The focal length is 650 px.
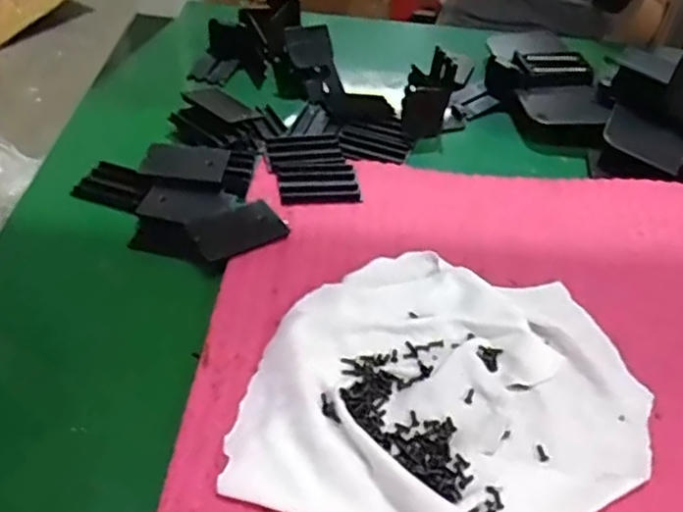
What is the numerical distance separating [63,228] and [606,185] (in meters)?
0.365

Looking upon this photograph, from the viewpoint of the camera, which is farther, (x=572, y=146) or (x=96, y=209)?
(x=572, y=146)

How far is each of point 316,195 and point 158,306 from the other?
5.15 inches

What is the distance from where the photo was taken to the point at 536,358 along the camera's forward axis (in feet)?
1.117

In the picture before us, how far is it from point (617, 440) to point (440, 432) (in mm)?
88

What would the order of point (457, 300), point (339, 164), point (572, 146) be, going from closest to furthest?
point (457, 300) < point (339, 164) < point (572, 146)

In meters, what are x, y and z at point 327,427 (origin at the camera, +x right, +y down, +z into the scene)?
(-0.007, 0.080, 0.302)

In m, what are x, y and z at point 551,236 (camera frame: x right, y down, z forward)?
(0.134, -0.012, 0.415)

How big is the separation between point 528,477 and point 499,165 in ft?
0.898

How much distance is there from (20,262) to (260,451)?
18.7 centimetres

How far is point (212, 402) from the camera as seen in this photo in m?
0.312

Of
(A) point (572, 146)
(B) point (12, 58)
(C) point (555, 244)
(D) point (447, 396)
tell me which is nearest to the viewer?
(D) point (447, 396)

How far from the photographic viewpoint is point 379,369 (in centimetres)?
32.8

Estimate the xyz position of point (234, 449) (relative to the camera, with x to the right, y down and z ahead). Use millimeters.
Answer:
(-48, 87, 292)

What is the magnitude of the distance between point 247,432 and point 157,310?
9.5 centimetres

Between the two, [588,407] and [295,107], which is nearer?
[588,407]

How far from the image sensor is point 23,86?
1.856m

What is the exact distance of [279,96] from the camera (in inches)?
20.96

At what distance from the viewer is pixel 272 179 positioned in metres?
0.435

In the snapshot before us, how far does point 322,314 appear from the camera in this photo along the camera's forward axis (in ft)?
1.133

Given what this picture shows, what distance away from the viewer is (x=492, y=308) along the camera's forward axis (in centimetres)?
35.5

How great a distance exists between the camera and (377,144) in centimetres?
48.9

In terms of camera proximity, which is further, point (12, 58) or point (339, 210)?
point (12, 58)
